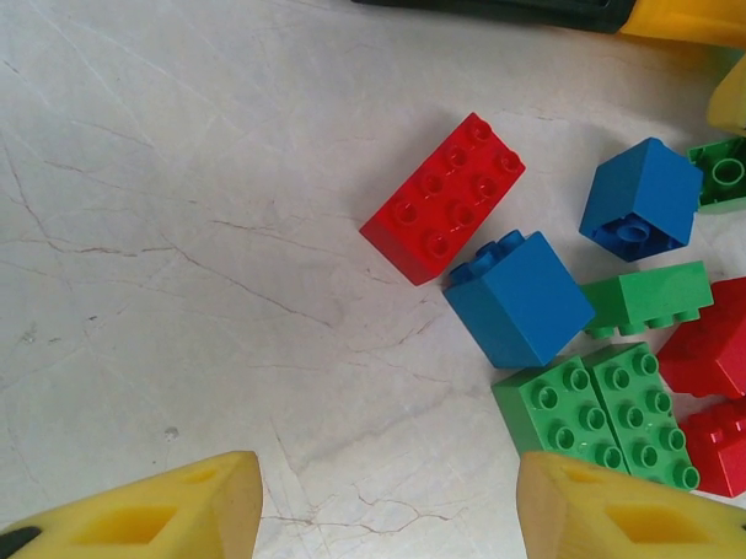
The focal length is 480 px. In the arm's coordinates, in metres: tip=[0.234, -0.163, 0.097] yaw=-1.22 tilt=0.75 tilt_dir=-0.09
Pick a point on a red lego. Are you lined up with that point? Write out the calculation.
Red lego: at (424, 224)
Spot straight below the gripper: (301, 445)
Gap right in the image ≈ 0.036 m
Gap up in the image ≈ 0.076 m
Image right, in the arm's axes = (cos(yaw), sin(yaw)) = (cos(-1.22), sin(-1.22)) = (0.344, -0.939)
Image up, in the arm's axes = (-sin(yaw), cos(yaw)) = (0.939, 0.344)
Move = gap right · image right + gap up · image up = 0.036 · (0.344, -0.939) + 0.076 · (0.939, 0.344) = (0.084, -0.008) m
Target = tip + move = (0.234, -0.163) + (0.084, -0.008) = (0.318, -0.171) m
Length of the move = √(0.084² + (-0.008)²) = 0.084 m
Lined up (within 0.02 m)? 0.084 ≥ 0.02, so no
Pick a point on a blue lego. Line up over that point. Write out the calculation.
Blue lego: at (514, 295)
Spot straight below the gripper: (301, 445)
Gap right in the image ≈ 0.065 m
Gap up in the image ≈ 0.050 m
Image right, in the arm's axes = (cos(yaw), sin(yaw)) = (cos(-1.22), sin(-1.22)) = (0.344, -0.939)
Image up, in the arm's axes = (-sin(yaw), cos(yaw)) = (0.939, 0.344)
Move = gap right · image right + gap up · image up = 0.065 · (0.344, -0.939) + 0.050 · (0.939, 0.344) = (0.069, -0.044) m
Target = tip + move = (0.234, -0.163) + (0.069, -0.044) = (0.303, -0.207) m
Length of the move = √(0.069² + (-0.044)²) = 0.082 m
Lined up before the move (within 0.02 m)? 0.082 ≥ 0.02, so no
